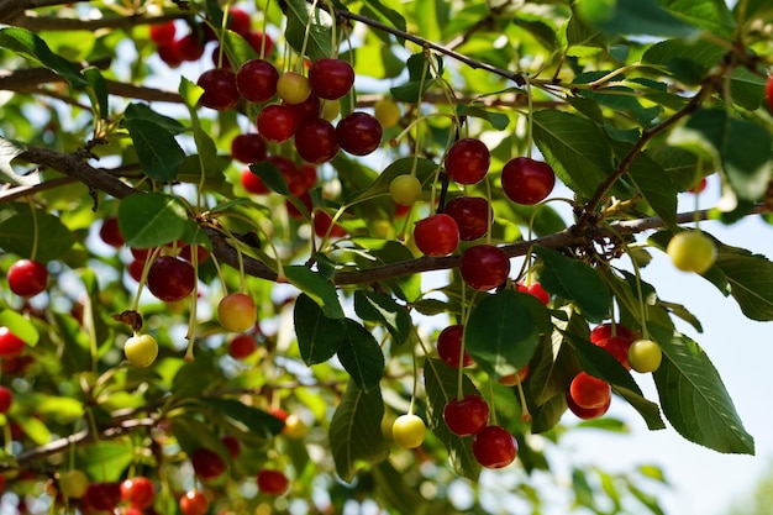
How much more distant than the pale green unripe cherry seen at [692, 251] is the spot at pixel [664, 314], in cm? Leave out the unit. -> 14.1
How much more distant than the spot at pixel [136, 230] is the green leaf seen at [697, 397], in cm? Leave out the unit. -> 7.1
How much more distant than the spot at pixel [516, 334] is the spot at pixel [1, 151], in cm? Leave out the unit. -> 8.2
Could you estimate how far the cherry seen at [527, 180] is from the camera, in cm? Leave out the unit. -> 49.7
